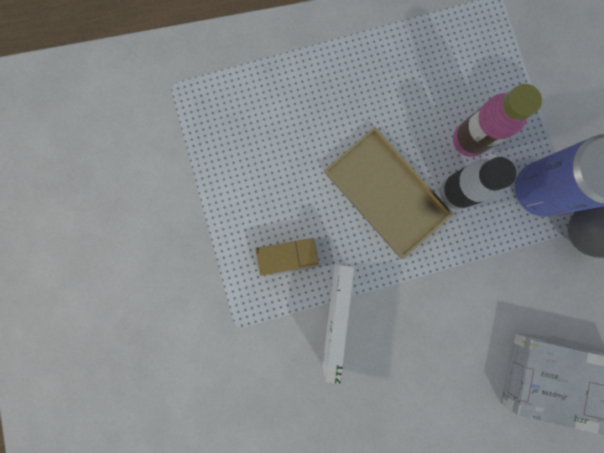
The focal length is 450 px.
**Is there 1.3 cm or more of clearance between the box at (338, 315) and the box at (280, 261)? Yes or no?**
yes

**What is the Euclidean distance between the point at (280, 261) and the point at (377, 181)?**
14.9 cm

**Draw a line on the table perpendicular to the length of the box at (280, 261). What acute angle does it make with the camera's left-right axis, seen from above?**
78°

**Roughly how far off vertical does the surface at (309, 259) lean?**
90°

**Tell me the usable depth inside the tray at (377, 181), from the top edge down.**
0.9 cm

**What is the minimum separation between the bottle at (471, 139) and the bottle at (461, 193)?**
2.2 cm

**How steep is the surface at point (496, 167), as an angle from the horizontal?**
0°

